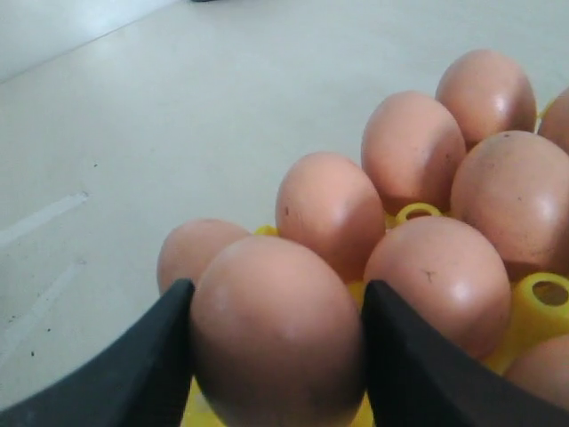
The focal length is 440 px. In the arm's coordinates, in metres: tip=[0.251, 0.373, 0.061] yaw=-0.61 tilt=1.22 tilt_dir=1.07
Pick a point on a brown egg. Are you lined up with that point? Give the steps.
Brown egg: pixel (276, 333)
Spot straight below the gripper: (281, 311)
Offset right in the image ≈ 0.006 m
Offset up in the image ≈ -0.020 m
Image right, in the arm's axes = (cos(yaw), sin(yaw)) = (cos(-0.61), sin(-0.61)) = (0.820, -0.573)
Image up, in the arm's axes = (-sin(yaw), cos(yaw)) = (0.573, 0.820)
Move = offset right * image right + offset up * image up = 0.006 * (0.820, -0.573) + (-0.020) * (0.573, 0.820) = (-0.007, -0.020) m
Goal = tip + move = (0.251, 0.373) + (-0.007, -0.020) = (0.244, 0.353) m
Distance to move = sqrt((-0.007)^2 + (-0.020)^2) = 0.021 m
Lined up (within 0.02 m)? 0.021 >= 0.02, so no
